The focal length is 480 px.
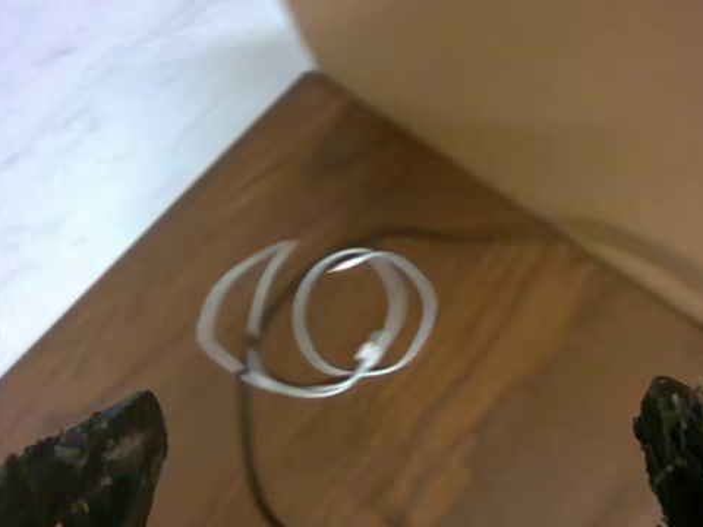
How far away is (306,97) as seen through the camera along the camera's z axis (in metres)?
0.468

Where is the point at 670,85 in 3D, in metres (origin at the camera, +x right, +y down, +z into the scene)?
(0.126, -0.071, 0.177)

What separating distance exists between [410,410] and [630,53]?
0.260 meters

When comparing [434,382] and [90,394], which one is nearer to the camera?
[434,382]

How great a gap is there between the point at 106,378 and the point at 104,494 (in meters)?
0.376

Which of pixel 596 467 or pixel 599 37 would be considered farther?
pixel 596 467

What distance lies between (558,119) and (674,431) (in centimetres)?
20.7

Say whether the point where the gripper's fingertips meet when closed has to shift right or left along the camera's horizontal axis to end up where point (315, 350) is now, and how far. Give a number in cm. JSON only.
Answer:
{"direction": "left", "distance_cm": 3.5}

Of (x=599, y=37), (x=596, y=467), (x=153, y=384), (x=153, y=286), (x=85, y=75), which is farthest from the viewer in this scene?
(x=153, y=286)

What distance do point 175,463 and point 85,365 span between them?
0.413ft

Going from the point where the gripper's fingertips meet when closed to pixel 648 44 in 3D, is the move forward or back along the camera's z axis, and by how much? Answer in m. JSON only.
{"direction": "forward", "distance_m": 0.075}

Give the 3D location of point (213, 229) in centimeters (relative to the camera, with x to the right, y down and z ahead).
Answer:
(-12.4, -3.1, 44.3)

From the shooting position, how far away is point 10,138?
1.095 feet

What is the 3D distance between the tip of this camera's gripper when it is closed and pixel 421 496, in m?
0.262

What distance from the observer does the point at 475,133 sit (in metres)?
0.332

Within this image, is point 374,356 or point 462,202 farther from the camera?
point 462,202

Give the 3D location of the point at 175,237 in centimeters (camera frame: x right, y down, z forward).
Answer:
(-16.1, -2.4, 45.0)

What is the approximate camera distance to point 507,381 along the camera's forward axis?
33.1 centimetres

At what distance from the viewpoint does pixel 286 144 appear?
0.455 meters

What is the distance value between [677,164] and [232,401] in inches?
13.26

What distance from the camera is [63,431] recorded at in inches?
16.18

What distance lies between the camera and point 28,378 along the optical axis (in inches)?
17.26

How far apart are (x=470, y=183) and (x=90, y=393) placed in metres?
0.365

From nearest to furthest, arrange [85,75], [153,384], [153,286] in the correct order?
[85,75], [153,384], [153,286]

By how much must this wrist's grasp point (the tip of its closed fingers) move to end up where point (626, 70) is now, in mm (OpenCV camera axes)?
(106, -114, 92)

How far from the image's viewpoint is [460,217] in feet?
1.254

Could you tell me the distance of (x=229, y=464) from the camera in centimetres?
36.4
